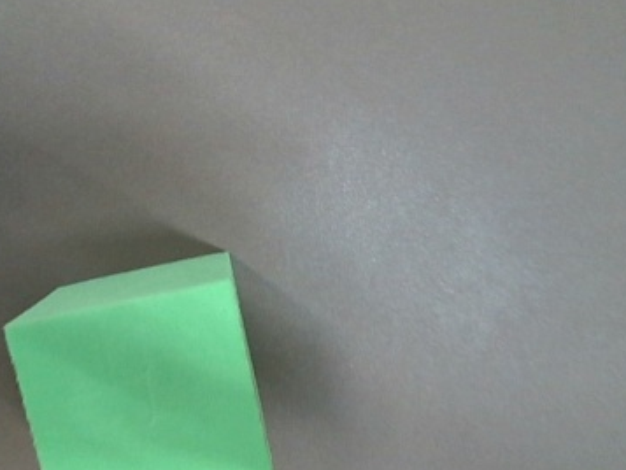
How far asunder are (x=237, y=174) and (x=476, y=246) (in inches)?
3.35

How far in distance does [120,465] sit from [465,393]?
129mm

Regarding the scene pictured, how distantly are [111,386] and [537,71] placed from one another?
6.71 inches

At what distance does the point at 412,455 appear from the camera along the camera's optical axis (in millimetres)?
245

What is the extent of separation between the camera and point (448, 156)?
9.29 inches

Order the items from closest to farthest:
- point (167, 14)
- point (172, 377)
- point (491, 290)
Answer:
1. point (172, 377)
2. point (167, 14)
3. point (491, 290)

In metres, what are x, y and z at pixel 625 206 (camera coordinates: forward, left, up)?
(0.245, -0.105, 0.009)

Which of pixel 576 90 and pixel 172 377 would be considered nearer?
pixel 172 377

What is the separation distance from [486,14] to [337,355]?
0.12 m

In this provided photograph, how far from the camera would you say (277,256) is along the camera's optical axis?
9.17 inches

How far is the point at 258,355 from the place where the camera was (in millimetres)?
236

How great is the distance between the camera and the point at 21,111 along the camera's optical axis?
0.22m

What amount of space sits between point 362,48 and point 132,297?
0.381ft

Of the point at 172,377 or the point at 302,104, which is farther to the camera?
the point at 302,104

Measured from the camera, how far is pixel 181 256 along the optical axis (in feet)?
0.75

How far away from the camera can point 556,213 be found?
9.53 inches

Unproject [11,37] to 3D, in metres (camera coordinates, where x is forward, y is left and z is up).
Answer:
(0.216, 0.099, 0.065)

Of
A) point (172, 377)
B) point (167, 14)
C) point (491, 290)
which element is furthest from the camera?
point (491, 290)

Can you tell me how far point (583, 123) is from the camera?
24.0 centimetres

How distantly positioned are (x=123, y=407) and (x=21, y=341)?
0.101ft

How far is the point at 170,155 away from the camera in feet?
0.74

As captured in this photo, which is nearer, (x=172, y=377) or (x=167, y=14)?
(x=172, y=377)

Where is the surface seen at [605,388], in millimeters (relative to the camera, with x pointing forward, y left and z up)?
(251, -103, -55)
